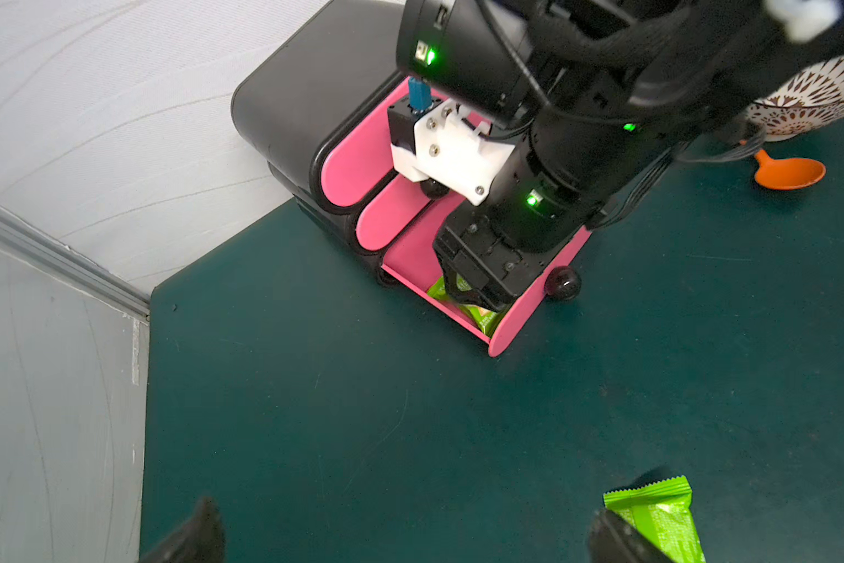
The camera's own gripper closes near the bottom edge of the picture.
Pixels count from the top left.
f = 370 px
Question: Is the orange spoon at pixel column 789, row 172 leftward or rightward of the gripper?
Answer: Right.

Question: From the wrist camera view, how far is the drawer at pixel column 520, row 321 from the fingertips (millimeters)? A rough figure will do. Say it as you would aloud.
Answer: Two hundred seventy-four millimetres.

Question: Need the left-right offset of the packet at pixel column 663, row 527 wrt the fingertips. (Unit: millimeters) A rough figure will do. Say it as you would aloud.
Answer: One hundred sixty-two millimetres right.

Question: Along the gripper's forward direction, how far do the fingertips have left to the orange spoon at pixel column 789, row 172 (millimeters)? A rough figure will do. Say it as you would aloud.
Answer: Two hundred seventy-seven millimetres.

Question: Vertical misalignment, gripper frame, to the orange spoon at pixel column 789, row 172: how much and which way (millimeters)? A rough figure will do. Say it as you would aloud.
Answer: Fifty-two millimetres up.

Question: Along the tool's pointing axis, how far past the tip is the packet at pixel column 663, row 527 (millimeters)? A rough figure will do. Say it as you would aloud.
Answer: Ninety-two millimetres.

